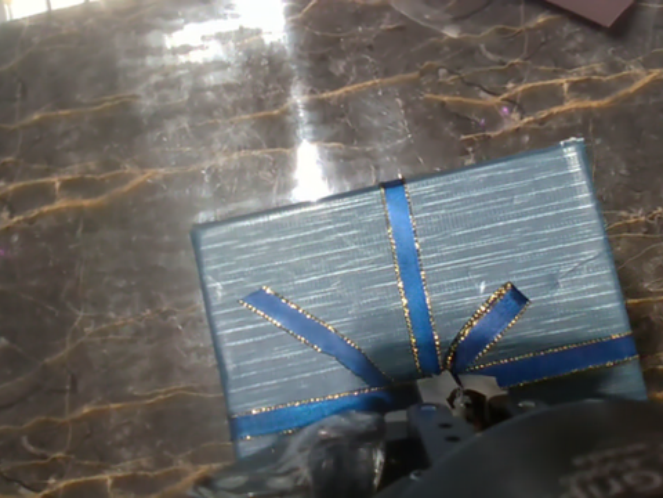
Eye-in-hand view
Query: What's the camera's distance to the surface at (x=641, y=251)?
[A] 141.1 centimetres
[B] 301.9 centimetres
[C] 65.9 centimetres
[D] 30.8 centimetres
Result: D
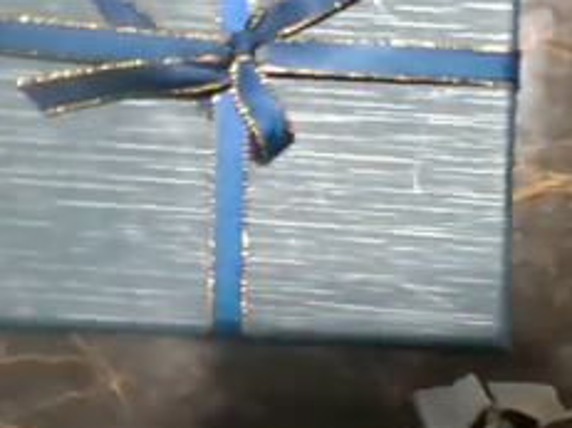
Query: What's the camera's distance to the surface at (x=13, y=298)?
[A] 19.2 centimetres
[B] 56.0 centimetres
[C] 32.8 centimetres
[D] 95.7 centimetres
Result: C
